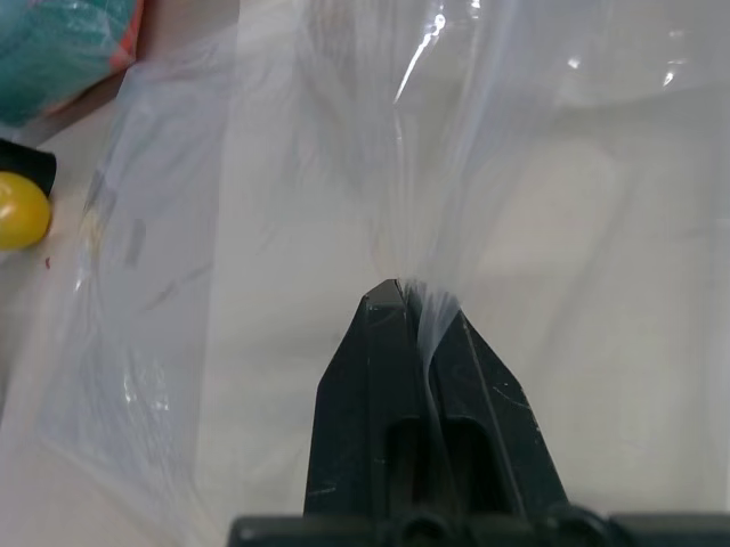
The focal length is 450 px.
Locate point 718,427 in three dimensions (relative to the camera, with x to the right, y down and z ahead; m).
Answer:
(0.089, 0.039, 0.111)

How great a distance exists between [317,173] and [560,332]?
0.118m

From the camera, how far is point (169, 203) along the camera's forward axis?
0.895ft

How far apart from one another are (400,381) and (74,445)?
0.274 metres

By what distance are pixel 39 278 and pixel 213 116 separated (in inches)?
8.44

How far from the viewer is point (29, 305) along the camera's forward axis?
0.353 m

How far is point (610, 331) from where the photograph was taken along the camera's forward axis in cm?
12.8

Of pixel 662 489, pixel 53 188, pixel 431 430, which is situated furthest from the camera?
pixel 53 188

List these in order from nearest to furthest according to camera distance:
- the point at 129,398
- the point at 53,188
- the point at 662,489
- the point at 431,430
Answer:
the point at 431,430 < the point at 662,489 < the point at 129,398 < the point at 53,188

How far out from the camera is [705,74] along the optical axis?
0.136 metres

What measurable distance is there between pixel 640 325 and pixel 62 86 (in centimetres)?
42.2

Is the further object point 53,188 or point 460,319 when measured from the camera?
point 53,188

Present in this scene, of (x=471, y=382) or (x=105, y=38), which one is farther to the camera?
(x=105, y=38)

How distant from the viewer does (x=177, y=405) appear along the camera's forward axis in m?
0.221

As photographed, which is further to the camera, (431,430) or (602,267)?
(602,267)

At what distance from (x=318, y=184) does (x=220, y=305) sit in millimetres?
81

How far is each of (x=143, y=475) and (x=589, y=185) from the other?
0.775 ft

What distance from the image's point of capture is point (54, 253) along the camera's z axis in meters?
0.352

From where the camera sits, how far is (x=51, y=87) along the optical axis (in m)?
0.353

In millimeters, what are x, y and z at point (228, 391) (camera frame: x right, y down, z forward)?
(-62, 54, 205)

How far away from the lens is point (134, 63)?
1.093 feet

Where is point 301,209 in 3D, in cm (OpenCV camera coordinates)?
(-2.8, -2.9, 20.5)

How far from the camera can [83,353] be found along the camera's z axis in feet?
0.922
